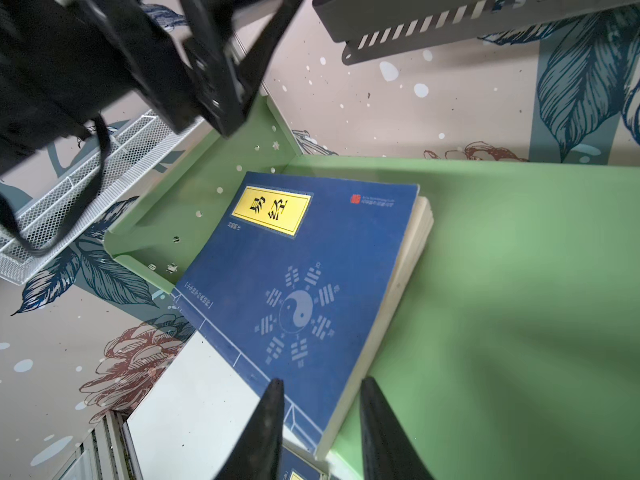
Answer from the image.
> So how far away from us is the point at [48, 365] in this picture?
About 528 millimeters
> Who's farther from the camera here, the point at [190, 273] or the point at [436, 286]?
The point at [190, 273]
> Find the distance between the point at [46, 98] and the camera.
About 115 millimeters
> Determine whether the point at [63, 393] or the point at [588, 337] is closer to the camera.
The point at [588, 337]
